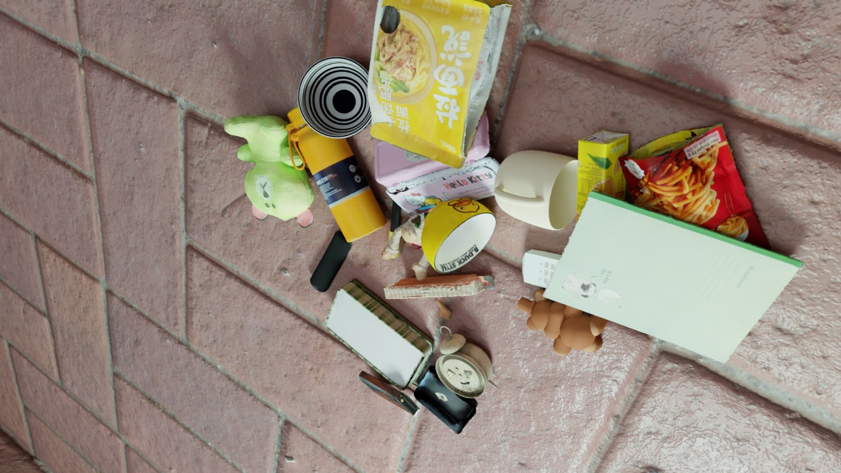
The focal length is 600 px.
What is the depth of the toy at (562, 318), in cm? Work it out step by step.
Edges: (517, 305), (601, 346)
Physical span across the view ≈ 13.9 cm
Span in the image = √((601 - 517)² + (346 - 305)²) = 93 px
Depth = focal length · physical span / span in the image = 600 · 13.9 / 93 = 89.7 cm
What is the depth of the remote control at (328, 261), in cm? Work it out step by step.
Edges: (344, 237), (316, 289)
Physical span across the view ≈ 11.1 cm
Span in the image = √((344 - 316)² + (289 - 237)²) = 59 px
Depth = focal length · physical span / span in the image = 600 · 11.1 / 59 = 112.9 cm
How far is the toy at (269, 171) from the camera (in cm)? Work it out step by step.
Edges: (265, 115), (302, 227)
Physical span across the view ≈ 20.6 cm
Span in the image = √((302 - 265)² + (227 - 115)²) = 118 px
Depth = focal length · physical span / span in the image = 600 · 20.6 / 118 = 104.7 cm
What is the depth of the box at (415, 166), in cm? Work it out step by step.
Edges: (373, 167), (488, 135)
Physical span across the view ≈ 17.6 cm
Span in the image = √((488 - 373)² + (167 - 135)²) = 119 px
Depth = focal length · physical span / span in the image = 600 · 17.6 / 119 = 88.7 cm
